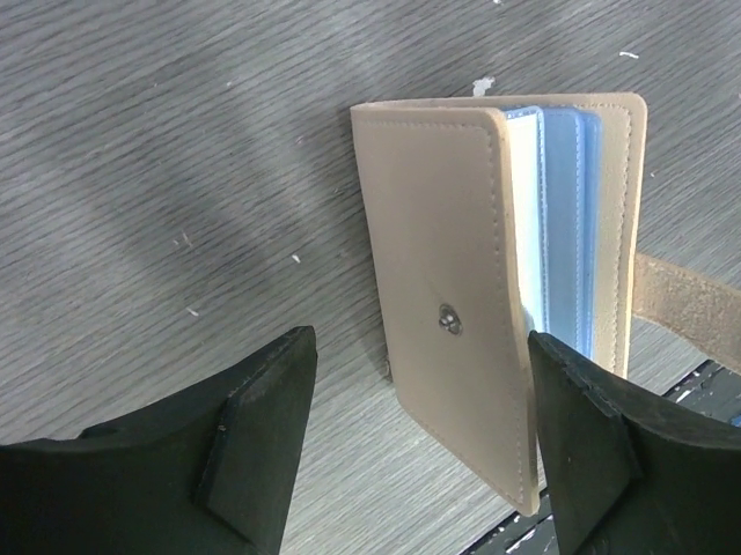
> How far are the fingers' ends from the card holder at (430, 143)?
Estimated at 5.7 cm.
